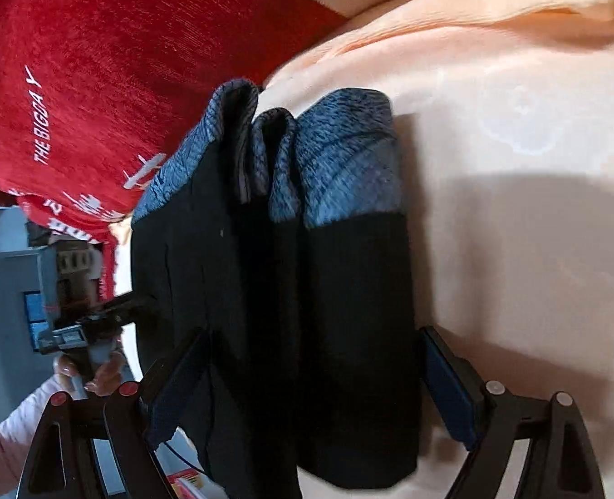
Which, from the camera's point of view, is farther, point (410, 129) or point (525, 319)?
point (410, 129)

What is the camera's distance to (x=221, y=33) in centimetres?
11.5

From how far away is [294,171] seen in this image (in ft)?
0.335

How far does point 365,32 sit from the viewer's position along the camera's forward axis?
108 mm

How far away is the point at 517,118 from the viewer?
0.260ft

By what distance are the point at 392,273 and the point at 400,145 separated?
65 millimetres

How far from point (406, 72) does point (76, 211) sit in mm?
778

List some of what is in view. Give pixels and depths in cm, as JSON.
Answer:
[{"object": "pants", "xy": [299, 308], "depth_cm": 9.8}, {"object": "peach cloth", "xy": [544, 218], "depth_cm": 7.4}]

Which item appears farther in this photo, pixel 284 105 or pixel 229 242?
pixel 284 105

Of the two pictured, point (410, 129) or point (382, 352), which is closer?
point (382, 352)

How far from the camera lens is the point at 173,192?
15.6cm

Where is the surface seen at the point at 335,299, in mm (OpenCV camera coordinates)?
(9, 17, 92)

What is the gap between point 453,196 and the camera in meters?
0.102

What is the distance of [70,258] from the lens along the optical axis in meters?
0.220

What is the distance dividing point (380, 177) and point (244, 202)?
4.9 centimetres

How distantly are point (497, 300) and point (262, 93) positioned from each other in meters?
0.187

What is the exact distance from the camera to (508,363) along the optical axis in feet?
0.266

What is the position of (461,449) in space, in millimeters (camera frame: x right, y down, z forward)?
(68, 88, 85)
